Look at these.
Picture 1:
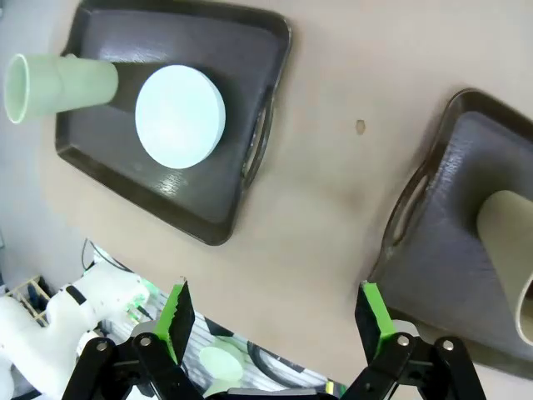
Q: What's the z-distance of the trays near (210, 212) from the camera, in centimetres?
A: approx. 39.5 cm
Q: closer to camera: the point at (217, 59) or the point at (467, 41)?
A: the point at (467, 41)
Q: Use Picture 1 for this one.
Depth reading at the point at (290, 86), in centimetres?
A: approx. 31.1 cm
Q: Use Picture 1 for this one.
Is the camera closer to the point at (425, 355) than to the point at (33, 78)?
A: yes
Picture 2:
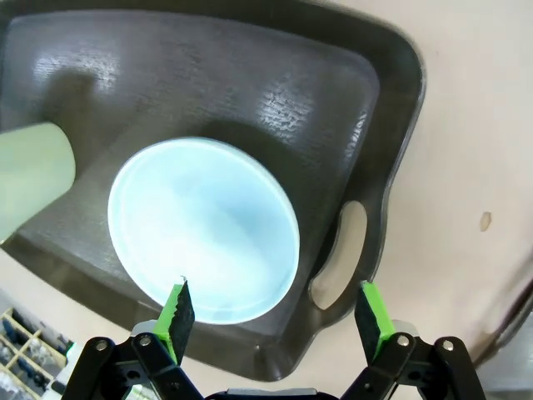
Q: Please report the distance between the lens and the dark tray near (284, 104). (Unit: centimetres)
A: approx. 17.5 cm
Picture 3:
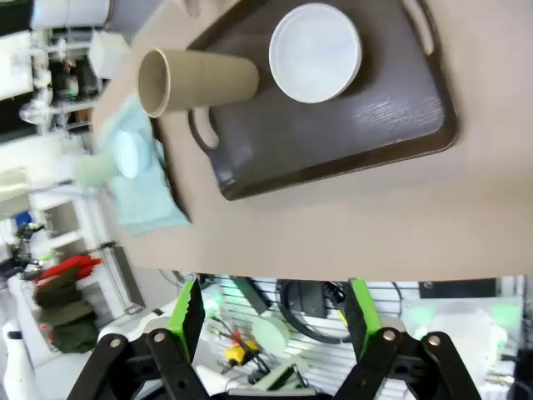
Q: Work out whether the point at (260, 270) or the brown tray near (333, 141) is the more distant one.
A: the point at (260, 270)
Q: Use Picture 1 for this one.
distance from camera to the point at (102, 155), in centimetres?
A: approx. 44.0 cm
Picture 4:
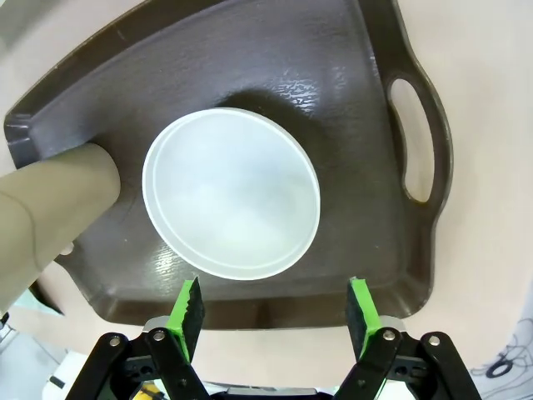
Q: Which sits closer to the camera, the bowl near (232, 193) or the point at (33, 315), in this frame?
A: the bowl near (232, 193)
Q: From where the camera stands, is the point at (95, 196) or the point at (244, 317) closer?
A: the point at (95, 196)
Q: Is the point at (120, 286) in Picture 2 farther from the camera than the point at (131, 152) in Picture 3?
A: no
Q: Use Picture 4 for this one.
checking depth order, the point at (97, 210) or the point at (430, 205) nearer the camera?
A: the point at (430, 205)
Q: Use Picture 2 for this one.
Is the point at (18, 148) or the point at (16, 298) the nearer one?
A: the point at (18, 148)
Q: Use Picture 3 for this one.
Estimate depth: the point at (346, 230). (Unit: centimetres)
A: approx. 41.0 cm
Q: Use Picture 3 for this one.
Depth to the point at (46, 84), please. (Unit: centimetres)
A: approx. 221.0 cm
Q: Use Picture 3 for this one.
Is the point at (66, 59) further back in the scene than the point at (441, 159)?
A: yes
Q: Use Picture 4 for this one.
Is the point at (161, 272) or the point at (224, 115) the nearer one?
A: the point at (224, 115)
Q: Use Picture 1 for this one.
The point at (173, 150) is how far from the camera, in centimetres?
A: approx. 32.0 cm
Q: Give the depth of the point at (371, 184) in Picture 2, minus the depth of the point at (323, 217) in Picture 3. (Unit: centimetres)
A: -26.2 cm
